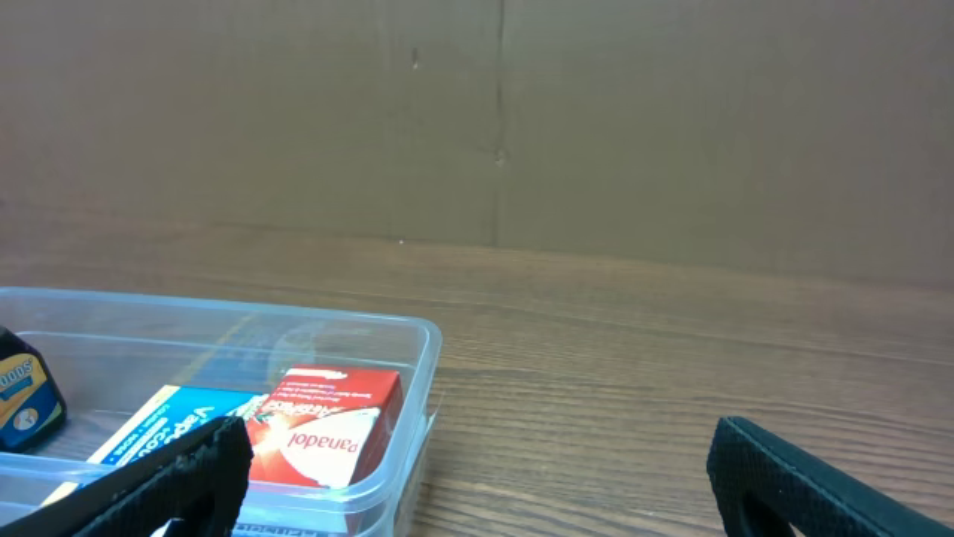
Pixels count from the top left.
Question: Measure the gap from the fingertips to the container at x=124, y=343.
A. 67 cm
B. 34 cm
Answer: B

Question: Exercise: find the lateral displacement from the fingertips to the red box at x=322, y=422.
A. 8 cm left
B. 8 cm right
Answer: A

Question: Give me the range from the camera to the red box.
A. 13 cm
B. 25 cm
Answer: B

